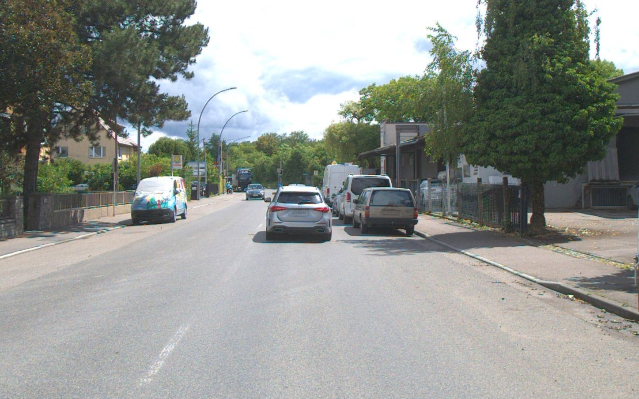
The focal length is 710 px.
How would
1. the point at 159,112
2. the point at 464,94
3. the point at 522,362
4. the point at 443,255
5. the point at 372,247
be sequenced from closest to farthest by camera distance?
the point at 522,362 → the point at 443,255 → the point at 372,247 → the point at 464,94 → the point at 159,112

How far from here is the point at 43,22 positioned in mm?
18316

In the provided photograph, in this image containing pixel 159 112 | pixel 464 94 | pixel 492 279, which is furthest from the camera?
pixel 159 112

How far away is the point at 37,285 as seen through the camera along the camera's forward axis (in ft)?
36.3

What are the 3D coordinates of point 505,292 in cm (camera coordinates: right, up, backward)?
(272, -129, -1050)

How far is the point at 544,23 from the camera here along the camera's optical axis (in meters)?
19.7

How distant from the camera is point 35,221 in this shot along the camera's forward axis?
2387 cm

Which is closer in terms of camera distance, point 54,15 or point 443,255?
point 443,255

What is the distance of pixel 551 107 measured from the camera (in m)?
19.0

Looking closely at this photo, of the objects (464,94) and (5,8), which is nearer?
(5,8)

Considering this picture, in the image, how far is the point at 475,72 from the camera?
20.8 meters

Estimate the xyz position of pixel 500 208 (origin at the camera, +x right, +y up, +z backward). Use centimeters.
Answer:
(565, -25, -2244)

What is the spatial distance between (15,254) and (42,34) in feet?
17.3

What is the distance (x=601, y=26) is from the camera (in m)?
20.0

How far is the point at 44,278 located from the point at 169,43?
15.8 m

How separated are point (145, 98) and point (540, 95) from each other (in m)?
15.1

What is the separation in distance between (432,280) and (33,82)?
12.7 m

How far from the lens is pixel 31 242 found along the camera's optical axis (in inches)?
787

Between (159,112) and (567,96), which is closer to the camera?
(567,96)

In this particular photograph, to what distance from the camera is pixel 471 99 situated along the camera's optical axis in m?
20.5

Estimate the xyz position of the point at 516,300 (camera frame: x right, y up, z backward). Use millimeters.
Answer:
(2660, -1306, -9745)

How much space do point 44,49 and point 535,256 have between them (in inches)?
539

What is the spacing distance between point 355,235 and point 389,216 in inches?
50.4
